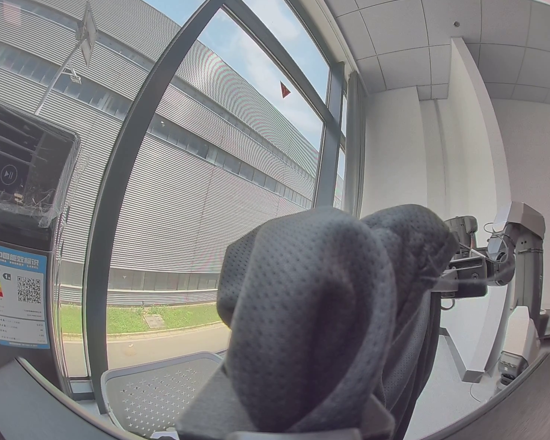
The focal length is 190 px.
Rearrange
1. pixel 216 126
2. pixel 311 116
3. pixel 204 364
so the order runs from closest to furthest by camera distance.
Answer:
1. pixel 204 364
2. pixel 216 126
3. pixel 311 116

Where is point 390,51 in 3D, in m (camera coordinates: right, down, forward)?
(1.245, -1.800, 1.431)

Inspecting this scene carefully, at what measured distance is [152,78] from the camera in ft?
1.459

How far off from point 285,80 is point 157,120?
0.974 metres

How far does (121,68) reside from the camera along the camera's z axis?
424mm

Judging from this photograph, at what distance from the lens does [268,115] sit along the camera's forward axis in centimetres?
105.1

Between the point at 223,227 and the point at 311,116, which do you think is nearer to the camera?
the point at 223,227

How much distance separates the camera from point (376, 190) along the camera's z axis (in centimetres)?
184.1

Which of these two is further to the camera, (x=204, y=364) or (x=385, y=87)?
(x=385, y=87)

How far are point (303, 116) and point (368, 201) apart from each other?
1086mm

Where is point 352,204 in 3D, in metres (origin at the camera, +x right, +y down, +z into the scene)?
(0.705, -0.136, 1.697)

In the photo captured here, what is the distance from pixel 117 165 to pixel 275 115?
94.7 cm

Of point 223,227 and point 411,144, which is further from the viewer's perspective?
point 411,144

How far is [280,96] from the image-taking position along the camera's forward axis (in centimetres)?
112.4

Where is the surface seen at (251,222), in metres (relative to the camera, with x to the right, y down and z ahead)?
(-0.125, 0.012, 1.029)

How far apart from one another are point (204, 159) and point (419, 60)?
8.110 ft

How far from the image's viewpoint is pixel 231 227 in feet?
3.067

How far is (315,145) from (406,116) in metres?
1.336

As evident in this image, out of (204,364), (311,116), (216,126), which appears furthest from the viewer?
(311,116)

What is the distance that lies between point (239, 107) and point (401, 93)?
2212 millimetres

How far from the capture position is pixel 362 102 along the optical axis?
1979mm

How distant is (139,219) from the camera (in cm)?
59.7

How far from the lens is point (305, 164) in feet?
4.569
